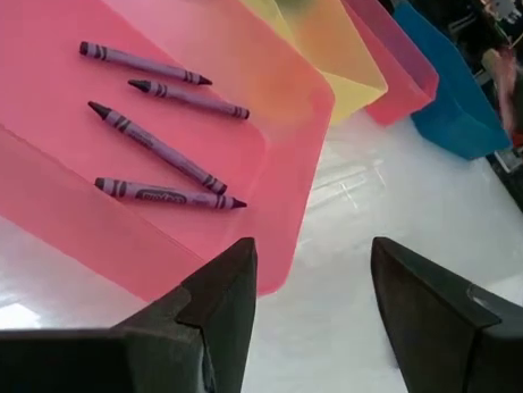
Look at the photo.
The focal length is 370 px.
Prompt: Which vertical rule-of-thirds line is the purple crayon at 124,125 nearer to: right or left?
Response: left

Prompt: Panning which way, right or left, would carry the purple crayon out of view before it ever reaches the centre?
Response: right

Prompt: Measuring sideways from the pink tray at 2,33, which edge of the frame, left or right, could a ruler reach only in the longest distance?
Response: right

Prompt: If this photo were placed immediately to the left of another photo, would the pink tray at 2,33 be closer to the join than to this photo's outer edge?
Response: no

